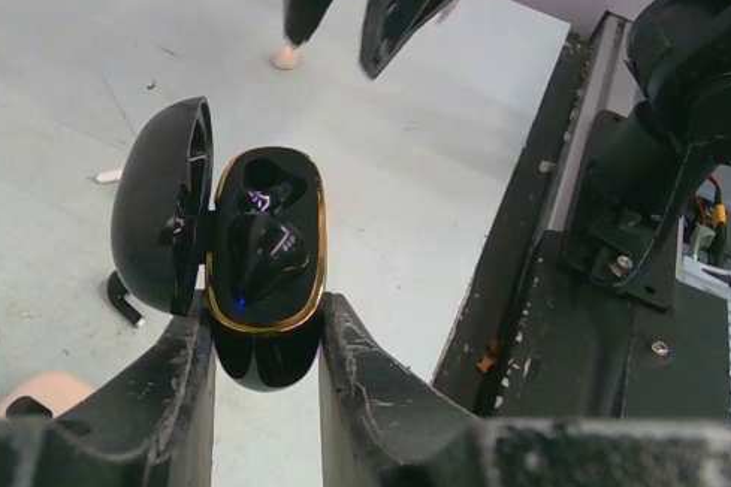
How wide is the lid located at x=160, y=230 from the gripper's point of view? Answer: 1.8 cm
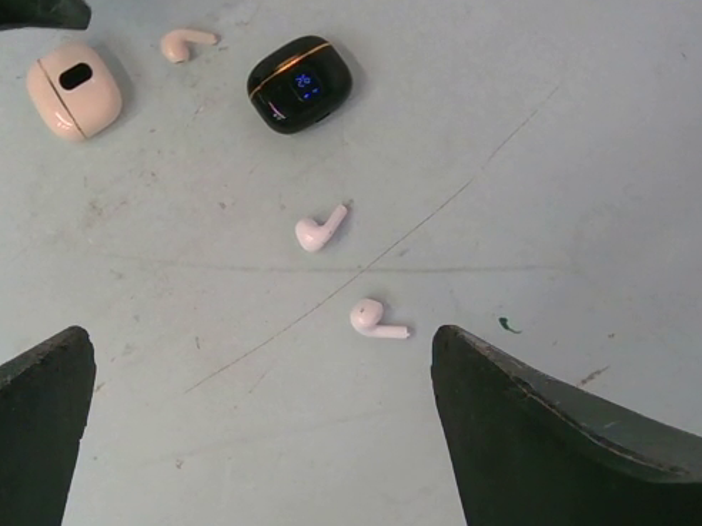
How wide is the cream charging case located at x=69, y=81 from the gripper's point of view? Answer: 4.4 cm
